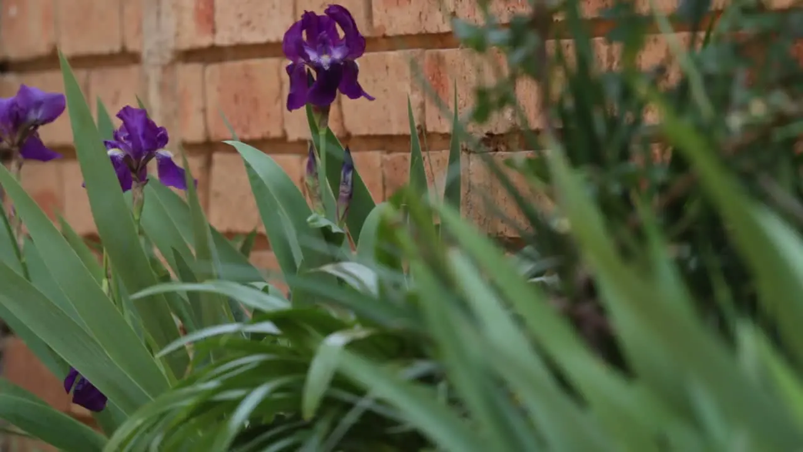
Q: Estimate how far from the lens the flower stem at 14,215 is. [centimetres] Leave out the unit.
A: 104.1
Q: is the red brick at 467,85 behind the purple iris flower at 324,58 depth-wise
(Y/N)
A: Y
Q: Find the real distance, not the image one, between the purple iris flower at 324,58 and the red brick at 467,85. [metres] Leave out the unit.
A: 0.242
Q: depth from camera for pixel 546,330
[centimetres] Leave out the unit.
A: 58.6
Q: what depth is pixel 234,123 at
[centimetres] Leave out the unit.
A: 131.3
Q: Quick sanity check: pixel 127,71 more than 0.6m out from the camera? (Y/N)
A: Y
